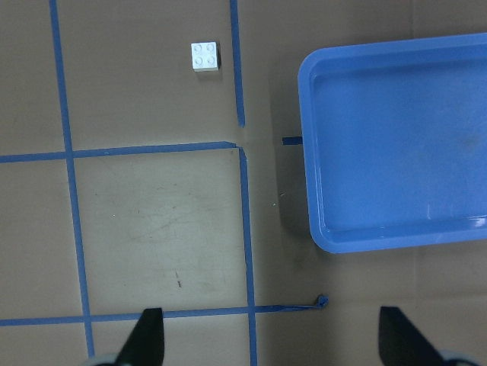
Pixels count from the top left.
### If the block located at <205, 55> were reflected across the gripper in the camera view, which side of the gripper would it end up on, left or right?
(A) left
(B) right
B

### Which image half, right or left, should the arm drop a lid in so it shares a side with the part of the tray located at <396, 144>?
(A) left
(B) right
B

